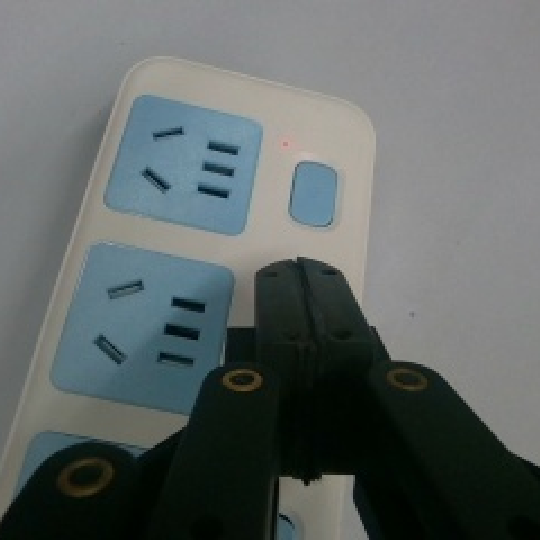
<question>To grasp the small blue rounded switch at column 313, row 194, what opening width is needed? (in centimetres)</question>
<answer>1.2 cm.</answer>
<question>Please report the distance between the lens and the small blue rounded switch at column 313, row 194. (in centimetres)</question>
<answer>12.5 cm.</answer>
